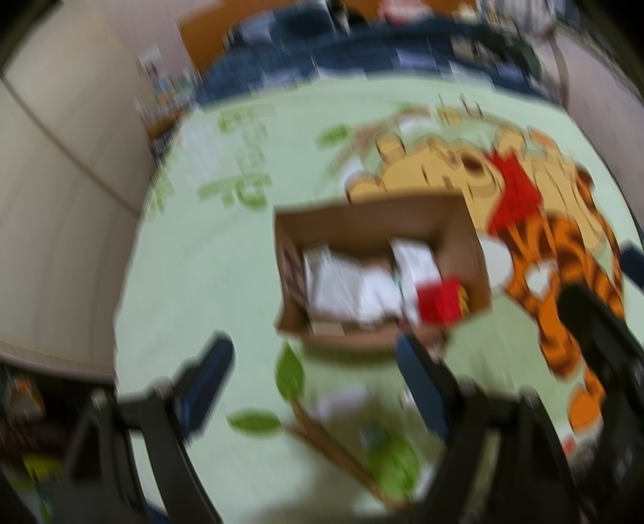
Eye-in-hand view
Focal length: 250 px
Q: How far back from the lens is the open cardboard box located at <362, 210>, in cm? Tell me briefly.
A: 28.6 cm, roughly.
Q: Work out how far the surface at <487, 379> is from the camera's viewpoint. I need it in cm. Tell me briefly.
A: Estimated at 29.0 cm.
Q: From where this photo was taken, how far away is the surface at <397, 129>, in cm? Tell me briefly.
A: 48.0 cm.
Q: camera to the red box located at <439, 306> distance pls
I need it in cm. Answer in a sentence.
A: It's 26.5 cm away.
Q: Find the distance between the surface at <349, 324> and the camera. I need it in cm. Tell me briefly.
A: Looks like 32.9 cm.
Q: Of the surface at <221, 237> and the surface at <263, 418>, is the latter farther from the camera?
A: No
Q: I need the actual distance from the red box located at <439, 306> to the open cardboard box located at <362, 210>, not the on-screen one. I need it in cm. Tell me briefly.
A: roughly 14.6 cm
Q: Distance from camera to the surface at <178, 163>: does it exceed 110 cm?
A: No
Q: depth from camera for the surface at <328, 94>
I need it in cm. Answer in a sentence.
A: That's 58.8 cm.
